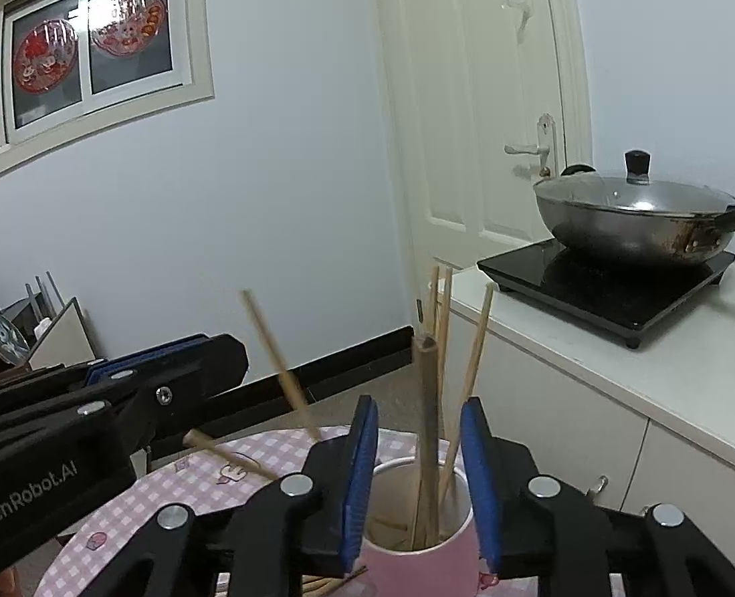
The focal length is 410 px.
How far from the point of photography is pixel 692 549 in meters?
0.049

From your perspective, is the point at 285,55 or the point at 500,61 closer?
the point at 500,61

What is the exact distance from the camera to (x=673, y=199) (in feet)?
1.489

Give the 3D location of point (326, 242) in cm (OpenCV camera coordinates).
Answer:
(-17.0, -22.7, 166.5)

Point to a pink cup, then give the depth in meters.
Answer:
(425, 573), 0.200 meters

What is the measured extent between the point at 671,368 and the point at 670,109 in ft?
1.812

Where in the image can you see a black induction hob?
(606, 288)

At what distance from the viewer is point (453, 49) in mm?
1083

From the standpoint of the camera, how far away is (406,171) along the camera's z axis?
1.585 metres

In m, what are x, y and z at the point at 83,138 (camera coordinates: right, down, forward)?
(-1.062, -0.581, 1.171)

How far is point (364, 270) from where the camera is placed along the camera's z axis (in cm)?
177.0

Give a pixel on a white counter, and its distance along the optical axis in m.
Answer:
[719, 398], 0.273 m

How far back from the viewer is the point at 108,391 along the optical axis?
87 mm

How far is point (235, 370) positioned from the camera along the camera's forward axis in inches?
5.46

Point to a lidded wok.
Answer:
(633, 221)

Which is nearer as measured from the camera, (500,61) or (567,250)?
(567,250)

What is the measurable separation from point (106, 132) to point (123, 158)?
12.8 cm

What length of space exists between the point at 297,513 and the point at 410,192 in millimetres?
1603

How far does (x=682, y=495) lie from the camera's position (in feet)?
0.903

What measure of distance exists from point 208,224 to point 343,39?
89.0 cm

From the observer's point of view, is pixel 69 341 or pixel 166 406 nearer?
pixel 166 406
